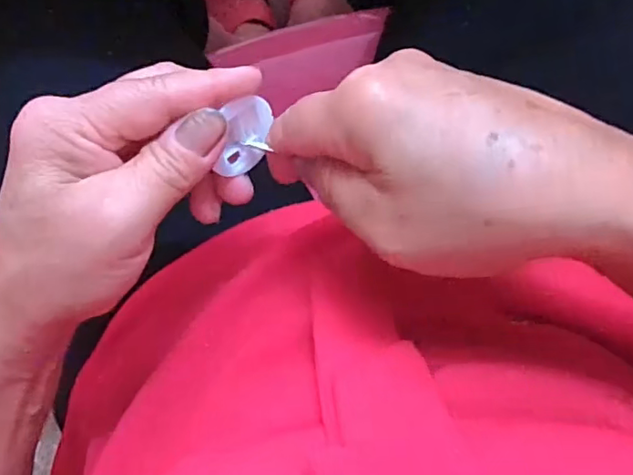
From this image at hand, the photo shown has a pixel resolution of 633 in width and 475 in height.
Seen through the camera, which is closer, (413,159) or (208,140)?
(413,159)

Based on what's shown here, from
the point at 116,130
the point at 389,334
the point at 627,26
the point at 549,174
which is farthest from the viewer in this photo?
the point at 627,26

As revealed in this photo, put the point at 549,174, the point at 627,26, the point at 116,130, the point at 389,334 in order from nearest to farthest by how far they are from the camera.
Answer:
the point at 549,174 → the point at 116,130 → the point at 389,334 → the point at 627,26

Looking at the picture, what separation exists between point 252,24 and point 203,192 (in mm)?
490

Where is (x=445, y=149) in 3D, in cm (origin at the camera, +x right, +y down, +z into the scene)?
(3.6, -2.5, 16.6)

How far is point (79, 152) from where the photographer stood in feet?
0.60

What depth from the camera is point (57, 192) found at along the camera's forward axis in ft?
0.58

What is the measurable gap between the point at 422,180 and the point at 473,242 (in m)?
0.02

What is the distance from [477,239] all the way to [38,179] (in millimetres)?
135

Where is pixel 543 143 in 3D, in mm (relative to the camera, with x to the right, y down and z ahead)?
(61, -26, 164)

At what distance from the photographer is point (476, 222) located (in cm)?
16.7

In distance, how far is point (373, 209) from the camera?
0.602ft

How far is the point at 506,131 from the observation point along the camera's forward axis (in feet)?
0.54

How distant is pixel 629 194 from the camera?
0.17 metres

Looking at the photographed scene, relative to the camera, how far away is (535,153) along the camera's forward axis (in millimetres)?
163

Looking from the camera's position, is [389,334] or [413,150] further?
[389,334]

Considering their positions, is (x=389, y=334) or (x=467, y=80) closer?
(x=467, y=80)

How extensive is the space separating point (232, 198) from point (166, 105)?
53 millimetres

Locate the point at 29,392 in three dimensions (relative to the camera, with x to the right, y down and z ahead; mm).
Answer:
(-110, 59, 220)

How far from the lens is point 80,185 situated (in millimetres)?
181

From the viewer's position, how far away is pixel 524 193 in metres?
0.16

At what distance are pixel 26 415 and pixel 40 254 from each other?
0.08 meters

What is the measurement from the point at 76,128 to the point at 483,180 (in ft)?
0.42
